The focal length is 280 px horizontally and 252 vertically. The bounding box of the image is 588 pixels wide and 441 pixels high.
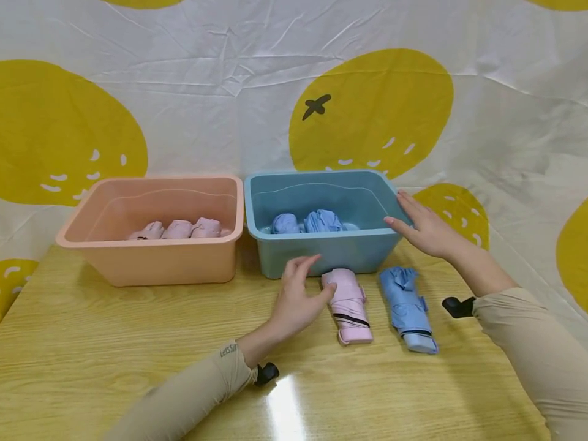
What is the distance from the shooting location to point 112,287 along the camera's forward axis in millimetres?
567

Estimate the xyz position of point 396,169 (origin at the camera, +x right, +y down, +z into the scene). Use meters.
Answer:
(0.240, -0.135, 0.701)

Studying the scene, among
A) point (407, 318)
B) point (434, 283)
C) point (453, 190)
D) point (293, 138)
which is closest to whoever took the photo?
point (407, 318)

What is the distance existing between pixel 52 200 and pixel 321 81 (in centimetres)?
63.5

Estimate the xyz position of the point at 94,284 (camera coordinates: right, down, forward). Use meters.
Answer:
(-0.429, 0.154, 0.568)

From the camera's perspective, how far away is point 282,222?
0.704 meters

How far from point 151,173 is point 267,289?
0.381 m

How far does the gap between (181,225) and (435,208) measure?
678 mm

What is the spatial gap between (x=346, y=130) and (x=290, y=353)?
494 mm

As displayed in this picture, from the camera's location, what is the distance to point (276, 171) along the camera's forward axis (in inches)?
25.78

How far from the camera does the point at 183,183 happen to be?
643 millimetres

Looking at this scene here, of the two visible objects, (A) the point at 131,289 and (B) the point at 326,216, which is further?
(B) the point at 326,216

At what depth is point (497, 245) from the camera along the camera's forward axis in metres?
0.661

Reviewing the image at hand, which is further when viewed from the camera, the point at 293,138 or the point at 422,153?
the point at 422,153

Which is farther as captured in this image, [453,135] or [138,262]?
[453,135]

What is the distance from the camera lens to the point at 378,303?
60.8 centimetres

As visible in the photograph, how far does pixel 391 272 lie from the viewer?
602 mm

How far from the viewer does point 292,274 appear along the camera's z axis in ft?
1.559

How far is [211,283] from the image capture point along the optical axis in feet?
1.973

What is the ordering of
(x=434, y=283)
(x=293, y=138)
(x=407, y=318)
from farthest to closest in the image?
(x=434, y=283), (x=293, y=138), (x=407, y=318)

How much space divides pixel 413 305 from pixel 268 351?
0.301 m

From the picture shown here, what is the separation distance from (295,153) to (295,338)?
42.0 cm

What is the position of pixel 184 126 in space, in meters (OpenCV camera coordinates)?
(-0.211, -0.203, 0.529)
